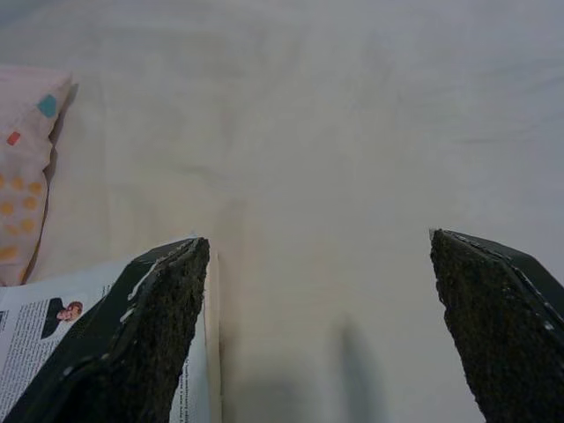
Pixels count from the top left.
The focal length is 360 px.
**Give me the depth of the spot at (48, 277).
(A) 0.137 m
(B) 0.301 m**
B

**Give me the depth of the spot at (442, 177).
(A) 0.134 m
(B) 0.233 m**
B

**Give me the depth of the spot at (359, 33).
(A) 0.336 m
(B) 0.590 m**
A

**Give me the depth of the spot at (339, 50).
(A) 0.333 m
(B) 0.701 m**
A

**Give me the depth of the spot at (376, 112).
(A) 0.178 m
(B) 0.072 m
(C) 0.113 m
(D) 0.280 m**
D

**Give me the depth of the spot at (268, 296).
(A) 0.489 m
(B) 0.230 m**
B

